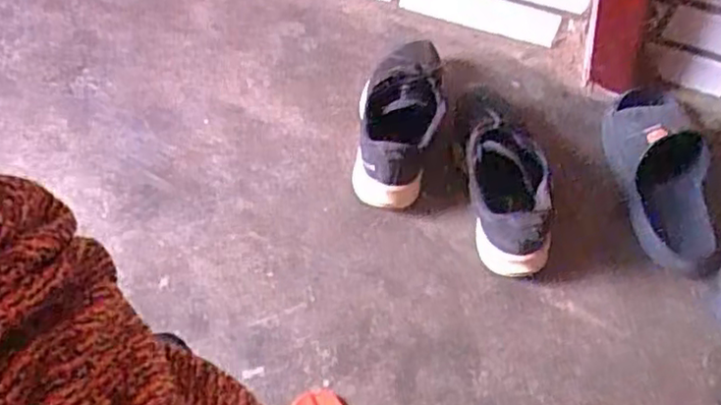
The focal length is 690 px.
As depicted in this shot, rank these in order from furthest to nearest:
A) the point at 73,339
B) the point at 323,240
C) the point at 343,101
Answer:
1. the point at 343,101
2. the point at 323,240
3. the point at 73,339

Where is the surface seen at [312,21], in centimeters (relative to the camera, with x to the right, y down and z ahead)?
(-7.1, -26.9, 103.1)

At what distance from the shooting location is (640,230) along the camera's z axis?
0.86 metres

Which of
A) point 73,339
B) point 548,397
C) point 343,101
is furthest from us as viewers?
point 343,101

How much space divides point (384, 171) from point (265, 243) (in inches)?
6.48

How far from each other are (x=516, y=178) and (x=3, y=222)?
2.143 ft

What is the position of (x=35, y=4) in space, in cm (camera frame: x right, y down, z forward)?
(-46.6, -28.4, 99.7)

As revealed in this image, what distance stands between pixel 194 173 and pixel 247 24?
0.887ft

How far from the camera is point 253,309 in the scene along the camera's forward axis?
2.565 ft

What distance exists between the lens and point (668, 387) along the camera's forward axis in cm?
76.0

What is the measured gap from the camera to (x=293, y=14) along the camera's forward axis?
1.03 metres

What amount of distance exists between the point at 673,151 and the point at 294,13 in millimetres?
562

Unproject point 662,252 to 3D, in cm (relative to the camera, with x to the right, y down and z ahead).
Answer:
(36.8, 6.0, 84.7)

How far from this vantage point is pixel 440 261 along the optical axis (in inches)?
32.16

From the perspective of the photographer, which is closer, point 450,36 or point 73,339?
point 73,339

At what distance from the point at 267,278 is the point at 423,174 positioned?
0.22 m

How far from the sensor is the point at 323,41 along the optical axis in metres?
1.01

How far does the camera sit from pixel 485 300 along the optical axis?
79.6 centimetres

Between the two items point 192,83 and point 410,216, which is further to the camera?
point 192,83

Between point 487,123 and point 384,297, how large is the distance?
0.813 feet

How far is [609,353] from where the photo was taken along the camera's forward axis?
2.554 ft

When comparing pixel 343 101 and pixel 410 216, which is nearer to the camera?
pixel 410 216

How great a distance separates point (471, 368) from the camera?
2.466 feet
